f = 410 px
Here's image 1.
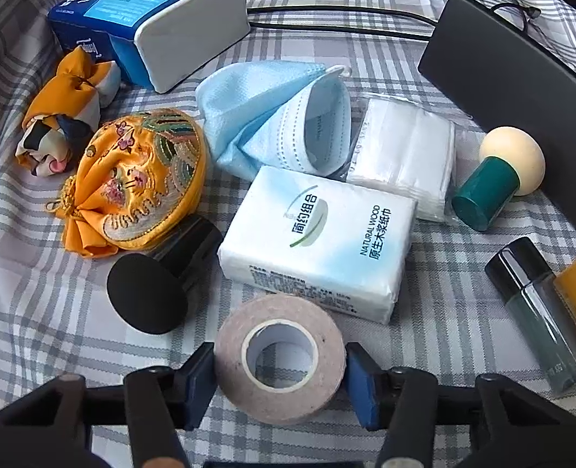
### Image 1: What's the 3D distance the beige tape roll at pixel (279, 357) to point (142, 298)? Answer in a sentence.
That's roughly 60 mm.

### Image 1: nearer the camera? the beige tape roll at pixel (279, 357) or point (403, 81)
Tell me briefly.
Closer: the beige tape roll at pixel (279, 357)

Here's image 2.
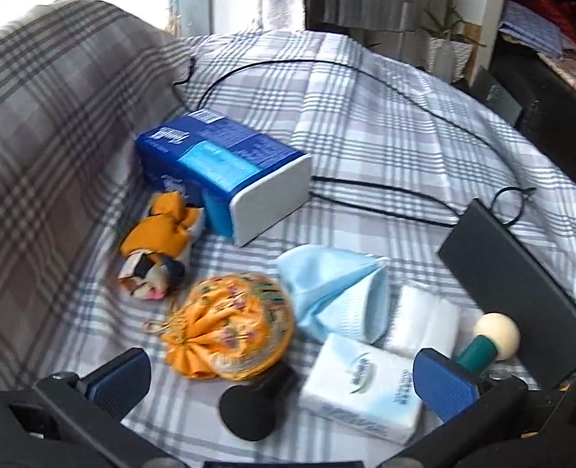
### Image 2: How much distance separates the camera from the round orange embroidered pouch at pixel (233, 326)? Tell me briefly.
Somewhere near 244 mm.

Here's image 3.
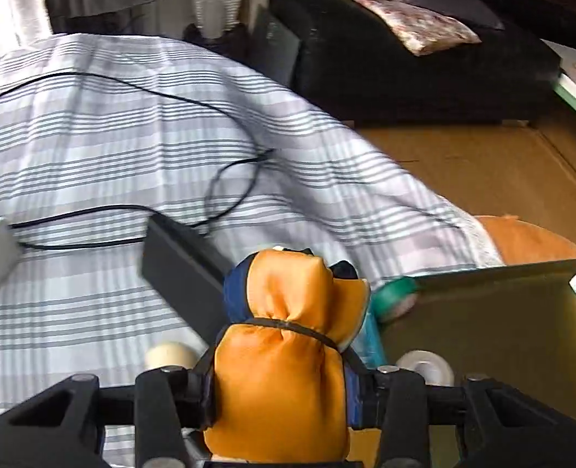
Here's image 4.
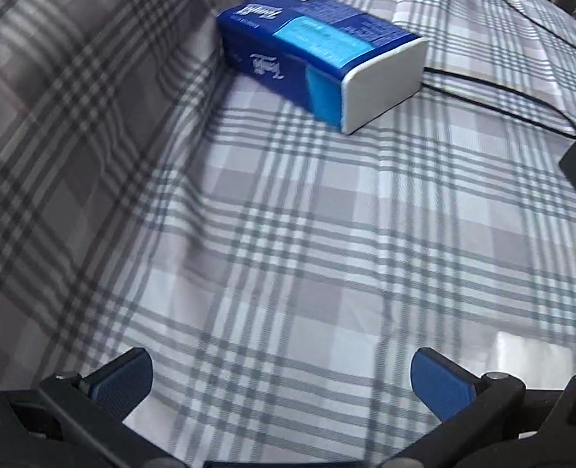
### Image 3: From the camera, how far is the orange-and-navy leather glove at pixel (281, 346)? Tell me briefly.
111 mm.

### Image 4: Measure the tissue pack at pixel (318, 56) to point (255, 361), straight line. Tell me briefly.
Around 200 mm, point to point.

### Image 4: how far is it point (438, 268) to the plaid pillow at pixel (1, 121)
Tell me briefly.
About 249 mm apart.

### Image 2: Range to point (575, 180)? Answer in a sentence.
I'd estimate 927 mm.

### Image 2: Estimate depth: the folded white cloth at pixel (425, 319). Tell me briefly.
About 272 mm from the camera.

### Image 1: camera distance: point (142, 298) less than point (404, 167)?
Yes

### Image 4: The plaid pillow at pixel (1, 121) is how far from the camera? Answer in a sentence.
It's about 158 mm away.

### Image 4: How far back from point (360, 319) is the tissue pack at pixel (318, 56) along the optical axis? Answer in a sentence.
The tissue pack at pixel (318, 56) sits 49 mm further back.

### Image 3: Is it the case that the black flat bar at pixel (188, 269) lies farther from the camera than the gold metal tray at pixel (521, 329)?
No

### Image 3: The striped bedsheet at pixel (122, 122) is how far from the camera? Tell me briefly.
Roughly 479 mm.

